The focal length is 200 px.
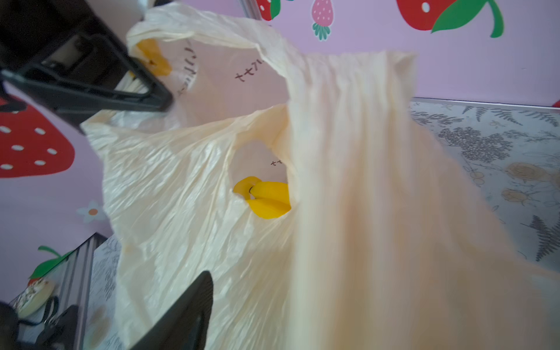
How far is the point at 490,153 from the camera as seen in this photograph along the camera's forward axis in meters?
0.268

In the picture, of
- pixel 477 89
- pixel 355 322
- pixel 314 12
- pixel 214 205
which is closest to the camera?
pixel 355 322

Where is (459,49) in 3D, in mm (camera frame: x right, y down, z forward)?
(310, -192, 332)

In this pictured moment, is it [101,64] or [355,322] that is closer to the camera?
[355,322]

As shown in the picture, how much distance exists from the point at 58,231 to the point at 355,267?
731 mm

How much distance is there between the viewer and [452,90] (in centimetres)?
37.2

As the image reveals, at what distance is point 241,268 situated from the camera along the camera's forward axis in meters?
0.119

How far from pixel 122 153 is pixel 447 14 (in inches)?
18.95

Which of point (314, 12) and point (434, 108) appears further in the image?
point (314, 12)

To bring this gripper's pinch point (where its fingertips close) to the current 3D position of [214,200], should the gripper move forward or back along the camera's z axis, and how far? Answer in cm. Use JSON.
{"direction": "forward", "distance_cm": 3.4}

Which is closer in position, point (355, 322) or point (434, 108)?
point (355, 322)

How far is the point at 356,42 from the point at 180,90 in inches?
17.83

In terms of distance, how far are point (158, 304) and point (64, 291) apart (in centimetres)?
52.6

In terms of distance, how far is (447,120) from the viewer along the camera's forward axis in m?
0.332

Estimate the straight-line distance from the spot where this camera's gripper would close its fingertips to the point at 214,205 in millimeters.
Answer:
60

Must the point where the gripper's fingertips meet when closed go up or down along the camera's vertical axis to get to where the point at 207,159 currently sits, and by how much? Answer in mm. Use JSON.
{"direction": "up", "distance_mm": 58}

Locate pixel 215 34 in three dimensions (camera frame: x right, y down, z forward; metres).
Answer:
(-0.038, -0.080, 0.122)

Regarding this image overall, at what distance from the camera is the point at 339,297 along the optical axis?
9.7 cm

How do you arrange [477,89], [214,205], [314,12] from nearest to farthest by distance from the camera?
1. [214,205]
2. [477,89]
3. [314,12]

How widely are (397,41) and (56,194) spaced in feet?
2.761

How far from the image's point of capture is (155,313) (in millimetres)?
128

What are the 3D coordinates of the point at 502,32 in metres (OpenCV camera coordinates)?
(0.332, -0.189, 0.287)

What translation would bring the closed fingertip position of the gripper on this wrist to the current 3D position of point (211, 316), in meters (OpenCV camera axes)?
(-0.038, 0.030, 0.021)

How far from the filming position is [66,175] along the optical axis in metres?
0.480

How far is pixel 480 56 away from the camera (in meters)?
0.319

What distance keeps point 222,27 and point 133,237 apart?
0.470 feet

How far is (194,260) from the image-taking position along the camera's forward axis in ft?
0.419
